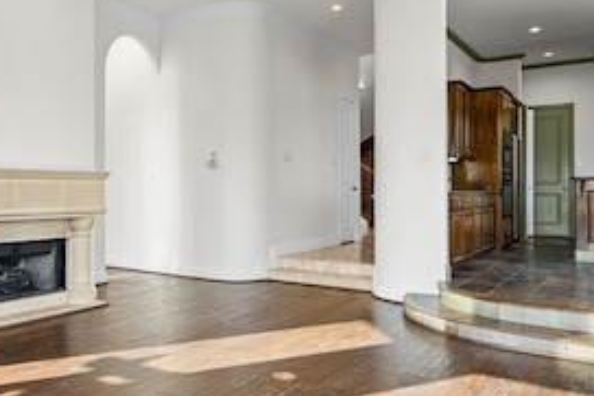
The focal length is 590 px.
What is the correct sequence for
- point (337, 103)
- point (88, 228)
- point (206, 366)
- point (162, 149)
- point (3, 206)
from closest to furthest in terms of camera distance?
point (206, 366) < point (3, 206) < point (88, 228) < point (162, 149) < point (337, 103)

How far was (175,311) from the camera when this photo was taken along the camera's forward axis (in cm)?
528

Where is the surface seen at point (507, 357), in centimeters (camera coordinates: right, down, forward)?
(136, 107, 435)

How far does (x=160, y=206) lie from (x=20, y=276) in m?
2.87

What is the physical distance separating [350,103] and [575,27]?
122 inches

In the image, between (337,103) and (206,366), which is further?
(337,103)

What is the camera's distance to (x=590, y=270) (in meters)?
6.88

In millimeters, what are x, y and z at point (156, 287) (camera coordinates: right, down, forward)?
(-1631, 1021, 6505)

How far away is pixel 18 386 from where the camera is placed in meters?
3.15

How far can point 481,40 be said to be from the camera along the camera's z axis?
9.30 metres

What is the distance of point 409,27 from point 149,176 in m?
3.81

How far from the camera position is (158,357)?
12.7 ft

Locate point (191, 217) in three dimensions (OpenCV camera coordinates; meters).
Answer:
(-1.40, 0.25, 7.42)

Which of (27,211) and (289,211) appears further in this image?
(289,211)

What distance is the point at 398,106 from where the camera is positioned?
597 centimetres

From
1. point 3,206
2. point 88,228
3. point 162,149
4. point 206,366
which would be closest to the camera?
point 206,366

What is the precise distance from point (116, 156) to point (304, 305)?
379cm

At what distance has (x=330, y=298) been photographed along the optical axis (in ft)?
20.3

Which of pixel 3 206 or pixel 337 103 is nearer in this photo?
pixel 3 206

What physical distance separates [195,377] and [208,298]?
8.11 feet

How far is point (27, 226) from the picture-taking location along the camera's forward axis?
4848 millimetres

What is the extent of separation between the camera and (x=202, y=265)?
7343 mm

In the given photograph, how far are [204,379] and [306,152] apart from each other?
5225mm
